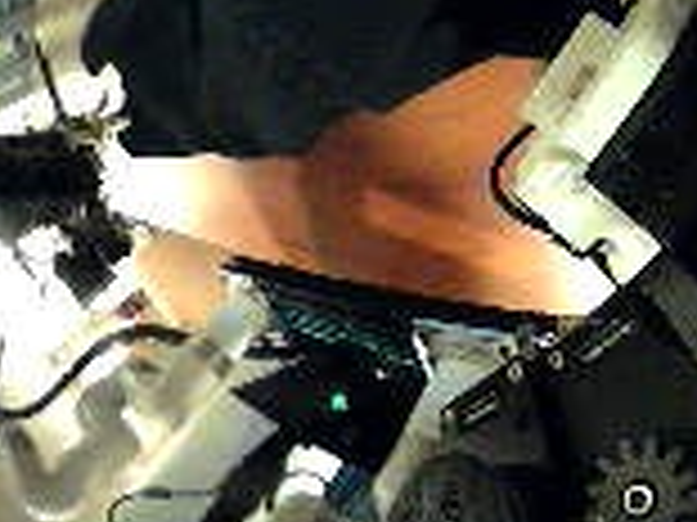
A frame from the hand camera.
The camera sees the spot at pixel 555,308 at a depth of 0.235m.
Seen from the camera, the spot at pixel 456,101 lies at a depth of 0.169m.
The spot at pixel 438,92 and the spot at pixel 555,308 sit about 0.184m from each other.
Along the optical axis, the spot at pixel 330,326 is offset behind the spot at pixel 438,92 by 0.429m.
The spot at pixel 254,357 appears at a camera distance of 0.739m.
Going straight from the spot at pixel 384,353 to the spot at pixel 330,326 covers 0.103m.
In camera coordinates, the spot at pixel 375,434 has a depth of 0.555m.
